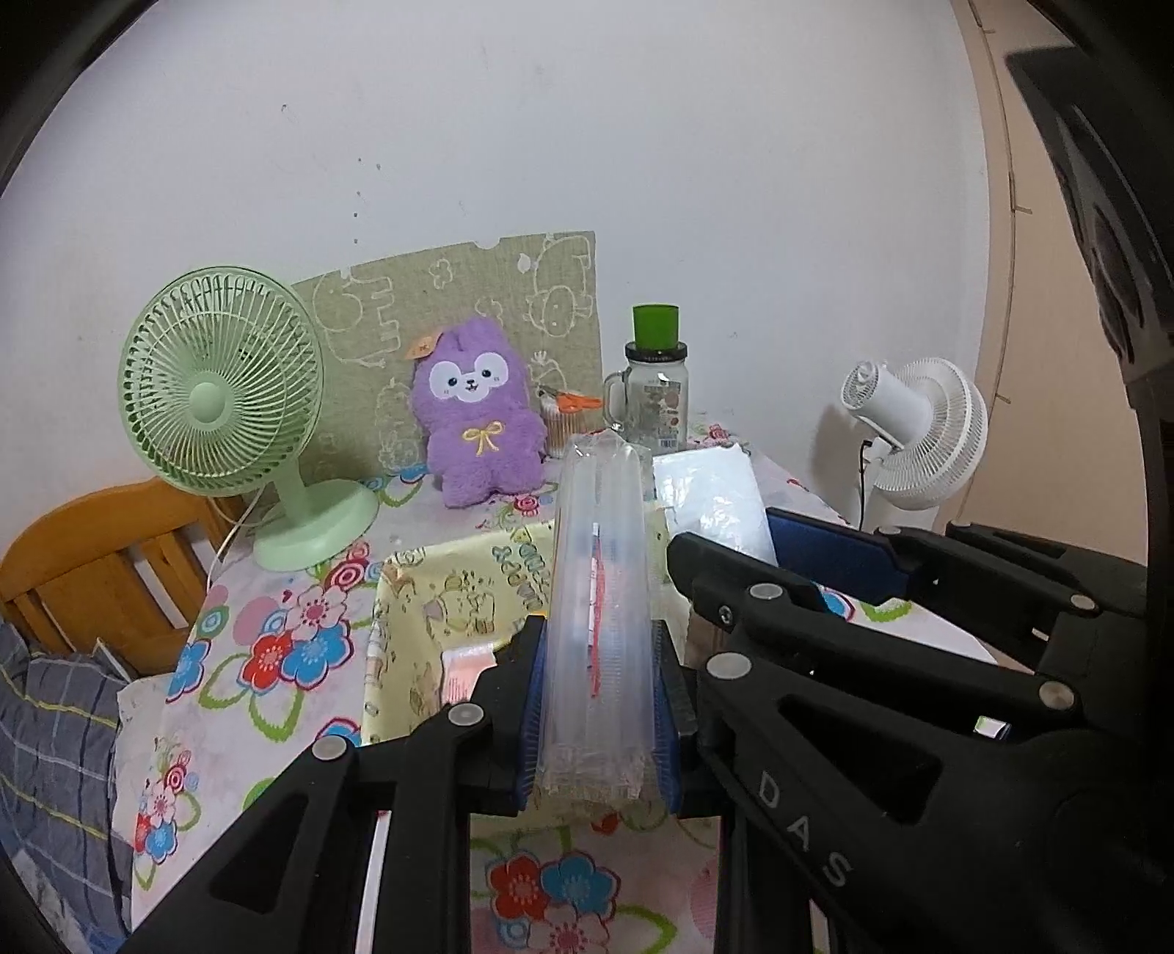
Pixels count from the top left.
Prompt: The camera defines the axes x right, y down, z forward. What's the position of the purple plush toy relative to it in cm?
Response: (-12.2, -10.2, 46.9)

